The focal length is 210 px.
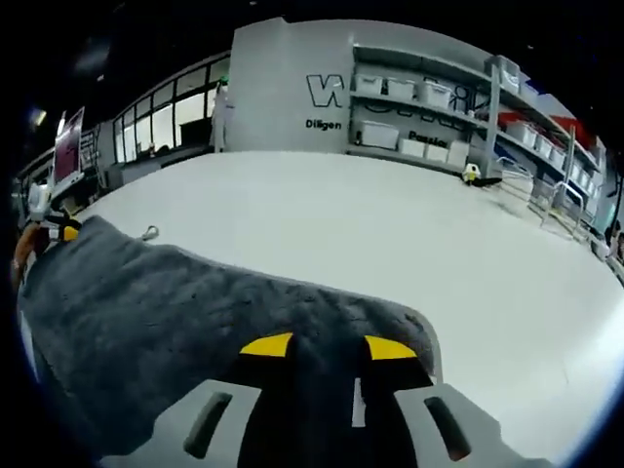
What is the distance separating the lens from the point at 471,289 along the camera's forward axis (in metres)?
0.166

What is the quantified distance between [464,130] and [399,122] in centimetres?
87.2

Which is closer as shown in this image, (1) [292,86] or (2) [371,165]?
(2) [371,165]

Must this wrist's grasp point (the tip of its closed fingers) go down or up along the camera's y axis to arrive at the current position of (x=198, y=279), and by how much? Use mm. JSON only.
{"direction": "up", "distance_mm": 29}

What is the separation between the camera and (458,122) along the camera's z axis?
180.6 cm

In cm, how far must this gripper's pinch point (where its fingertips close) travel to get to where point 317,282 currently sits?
5.2

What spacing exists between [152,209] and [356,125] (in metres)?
2.447

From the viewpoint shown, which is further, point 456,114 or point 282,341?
point 456,114

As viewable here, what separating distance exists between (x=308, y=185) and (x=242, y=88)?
274.0 centimetres

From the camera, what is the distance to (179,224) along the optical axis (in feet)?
0.802

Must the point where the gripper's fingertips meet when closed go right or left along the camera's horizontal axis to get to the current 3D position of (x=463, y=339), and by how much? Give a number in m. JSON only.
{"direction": "right", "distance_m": 0.094}

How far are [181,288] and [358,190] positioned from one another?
1.163 feet

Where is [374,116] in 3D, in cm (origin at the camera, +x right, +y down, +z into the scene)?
(60.3, -152.6, 208.3)

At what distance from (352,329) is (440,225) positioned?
0.258 metres

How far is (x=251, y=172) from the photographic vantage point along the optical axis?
0.517 m

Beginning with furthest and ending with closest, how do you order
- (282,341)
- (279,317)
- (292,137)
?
(292,137) > (279,317) > (282,341)

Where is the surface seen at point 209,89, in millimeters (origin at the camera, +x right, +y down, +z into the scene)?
(-2146, -2874, 2560)

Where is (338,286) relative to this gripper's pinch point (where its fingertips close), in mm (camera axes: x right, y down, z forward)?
(0, -20, 39)

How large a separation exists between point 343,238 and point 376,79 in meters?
2.108

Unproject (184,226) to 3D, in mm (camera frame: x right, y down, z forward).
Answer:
(-196, -24, 240)

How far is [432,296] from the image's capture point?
159 mm

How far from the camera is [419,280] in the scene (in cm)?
17.8

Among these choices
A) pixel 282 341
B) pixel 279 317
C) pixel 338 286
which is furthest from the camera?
pixel 338 286

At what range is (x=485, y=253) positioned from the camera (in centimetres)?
22.3

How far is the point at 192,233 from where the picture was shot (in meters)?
0.226

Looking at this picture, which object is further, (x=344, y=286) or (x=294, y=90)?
(x=294, y=90)

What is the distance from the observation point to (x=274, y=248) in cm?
21.0
